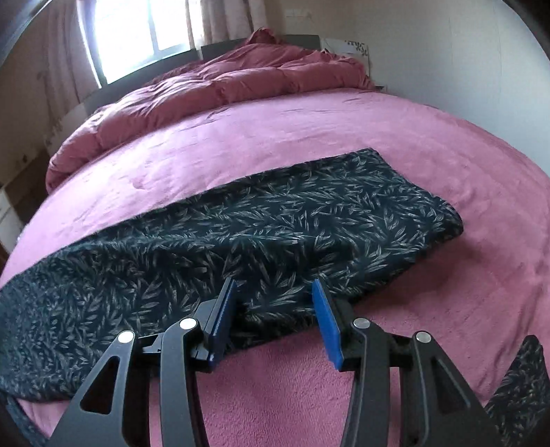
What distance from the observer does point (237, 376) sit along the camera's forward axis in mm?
99

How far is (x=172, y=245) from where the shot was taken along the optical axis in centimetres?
14.5

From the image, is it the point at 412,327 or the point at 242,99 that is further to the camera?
the point at 242,99

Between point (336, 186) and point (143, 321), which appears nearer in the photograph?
point (143, 321)

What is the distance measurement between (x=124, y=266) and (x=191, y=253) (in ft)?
0.213

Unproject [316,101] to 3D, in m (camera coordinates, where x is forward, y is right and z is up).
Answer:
(0.580, 0.126, 0.376)

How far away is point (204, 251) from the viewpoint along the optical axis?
0.460ft

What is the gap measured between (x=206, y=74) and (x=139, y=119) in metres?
0.495

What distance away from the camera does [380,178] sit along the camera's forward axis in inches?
7.69

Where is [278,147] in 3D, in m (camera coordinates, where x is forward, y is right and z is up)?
(0.313, 0.005, 0.114)

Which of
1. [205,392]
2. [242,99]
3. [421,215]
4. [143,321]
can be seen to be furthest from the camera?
[242,99]

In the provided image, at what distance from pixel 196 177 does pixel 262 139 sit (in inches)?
5.37

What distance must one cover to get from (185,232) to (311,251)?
0.342 ft

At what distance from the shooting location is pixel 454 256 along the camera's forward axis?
0.426 ft

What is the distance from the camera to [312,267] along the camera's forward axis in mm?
133

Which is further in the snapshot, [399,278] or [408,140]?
[408,140]

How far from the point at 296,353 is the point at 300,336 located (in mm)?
11

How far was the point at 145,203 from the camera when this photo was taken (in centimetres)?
25.4

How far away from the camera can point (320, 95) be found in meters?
0.673

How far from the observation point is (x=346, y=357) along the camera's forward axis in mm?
62

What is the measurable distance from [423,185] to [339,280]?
17.9cm

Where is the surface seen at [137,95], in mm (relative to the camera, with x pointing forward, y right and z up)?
(757, -667, 635)

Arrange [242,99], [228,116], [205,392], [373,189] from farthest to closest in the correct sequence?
[242,99] > [228,116] > [373,189] > [205,392]
